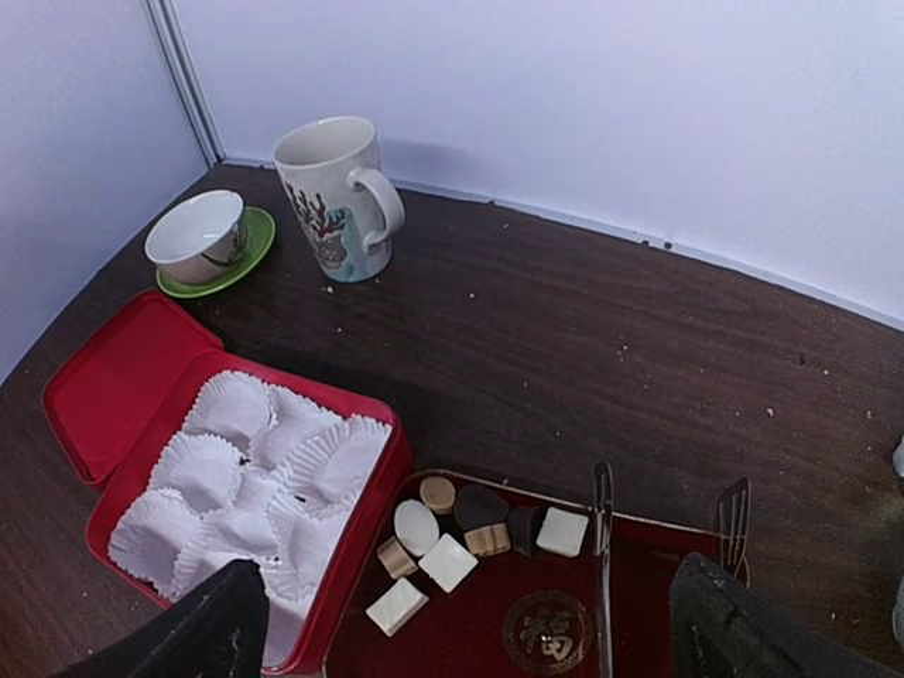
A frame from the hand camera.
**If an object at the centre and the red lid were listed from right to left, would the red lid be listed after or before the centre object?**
after

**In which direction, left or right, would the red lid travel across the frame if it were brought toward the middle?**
right

